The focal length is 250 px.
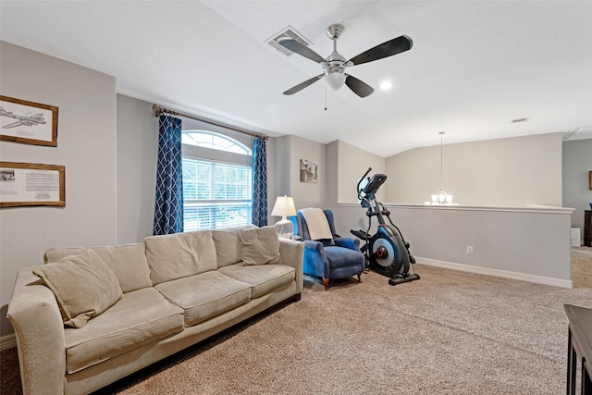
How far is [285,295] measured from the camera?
2.66 metres

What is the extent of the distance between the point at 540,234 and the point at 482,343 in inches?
98.6

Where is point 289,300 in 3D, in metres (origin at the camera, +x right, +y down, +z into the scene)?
(-0.08, 1.17, 2.81)

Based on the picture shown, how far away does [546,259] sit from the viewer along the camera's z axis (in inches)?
135

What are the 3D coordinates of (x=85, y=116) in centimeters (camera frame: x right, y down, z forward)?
(-202, -78, 236)

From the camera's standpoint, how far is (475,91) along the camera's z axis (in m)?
3.28

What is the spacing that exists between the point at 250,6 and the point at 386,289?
333 cm

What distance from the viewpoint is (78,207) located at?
91.7 inches

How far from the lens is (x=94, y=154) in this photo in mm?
2418

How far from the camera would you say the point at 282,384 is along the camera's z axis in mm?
1602

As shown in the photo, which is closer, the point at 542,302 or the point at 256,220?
the point at 542,302

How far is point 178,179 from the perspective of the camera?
325 cm

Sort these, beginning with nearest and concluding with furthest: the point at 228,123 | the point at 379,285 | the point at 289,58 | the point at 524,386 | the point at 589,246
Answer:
the point at 524,386 → the point at 289,58 → the point at 379,285 → the point at 228,123 → the point at 589,246

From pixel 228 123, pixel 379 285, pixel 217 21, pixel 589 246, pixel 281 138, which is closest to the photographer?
pixel 217 21

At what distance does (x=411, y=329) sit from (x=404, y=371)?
1.98ft

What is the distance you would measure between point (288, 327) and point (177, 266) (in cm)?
120

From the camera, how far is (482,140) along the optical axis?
5840mm

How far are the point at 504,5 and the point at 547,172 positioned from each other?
5.04 m

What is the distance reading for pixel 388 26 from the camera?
6.96 feet

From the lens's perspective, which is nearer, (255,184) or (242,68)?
(242,68)

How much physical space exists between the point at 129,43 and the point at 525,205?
734 centimetres

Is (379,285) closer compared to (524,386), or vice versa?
(524,386)

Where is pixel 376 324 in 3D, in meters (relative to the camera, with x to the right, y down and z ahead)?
(0.76, 1.21, 2.35)
